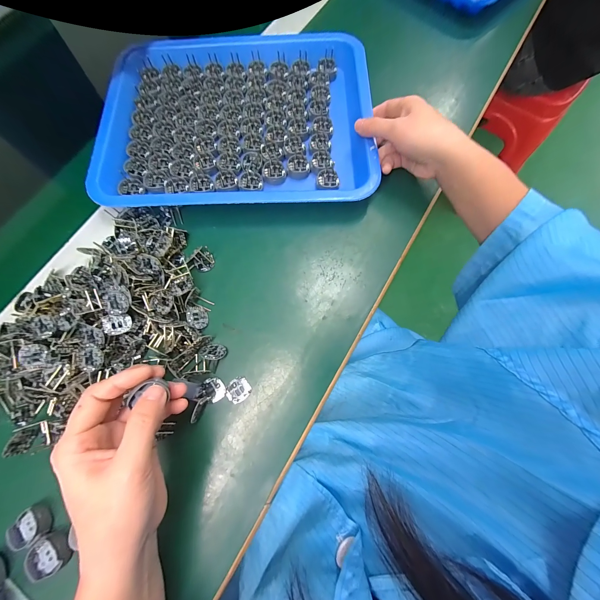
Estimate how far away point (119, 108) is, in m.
0.31
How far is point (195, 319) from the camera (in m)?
0.27
